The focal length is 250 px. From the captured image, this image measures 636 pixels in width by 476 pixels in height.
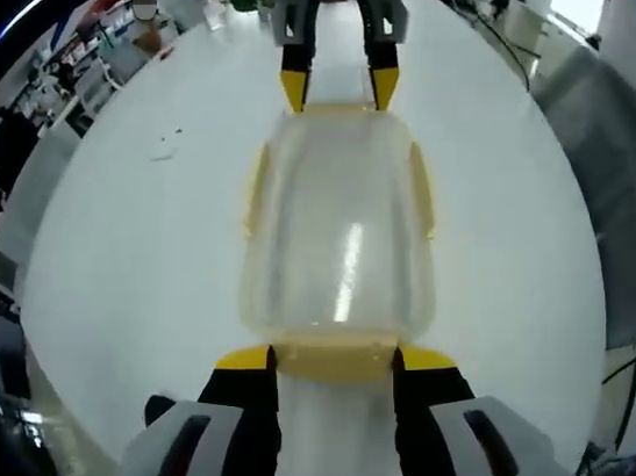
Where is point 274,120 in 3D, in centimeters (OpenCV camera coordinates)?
(-5.6, -14.8, 28.3)

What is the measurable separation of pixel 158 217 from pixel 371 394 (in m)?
0.286

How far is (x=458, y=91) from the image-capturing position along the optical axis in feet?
0.891

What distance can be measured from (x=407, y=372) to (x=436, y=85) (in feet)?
1.206

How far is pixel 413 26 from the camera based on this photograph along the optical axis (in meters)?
0.396

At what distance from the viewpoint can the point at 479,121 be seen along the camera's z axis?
243 millimetres

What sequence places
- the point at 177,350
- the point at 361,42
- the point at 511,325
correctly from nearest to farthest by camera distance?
1. the point at 511,325
2. the point at 177,350
3. the point at 361,42

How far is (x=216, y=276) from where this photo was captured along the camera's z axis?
21.1 cm

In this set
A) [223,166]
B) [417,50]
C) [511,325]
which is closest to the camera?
[511,325]

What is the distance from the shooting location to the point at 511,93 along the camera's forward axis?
0.866ft

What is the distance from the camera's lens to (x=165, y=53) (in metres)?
0.601

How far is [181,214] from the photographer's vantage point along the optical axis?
247mm

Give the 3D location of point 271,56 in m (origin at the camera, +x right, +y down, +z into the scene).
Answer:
(-0.097, -0.350, 0.377)

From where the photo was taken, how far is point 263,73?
1.137ft

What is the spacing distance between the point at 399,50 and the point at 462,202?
33.7 cm

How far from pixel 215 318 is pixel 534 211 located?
334mm

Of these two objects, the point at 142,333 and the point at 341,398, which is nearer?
the point at 341,398

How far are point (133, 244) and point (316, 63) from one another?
0.387 meters

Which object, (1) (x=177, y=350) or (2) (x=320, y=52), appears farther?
(2) (x=320, y=52)

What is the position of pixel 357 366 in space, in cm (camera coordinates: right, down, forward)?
(1.8, 6.3, 10.9)

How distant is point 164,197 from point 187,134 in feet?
0.372

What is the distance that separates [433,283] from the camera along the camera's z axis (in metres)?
0.181
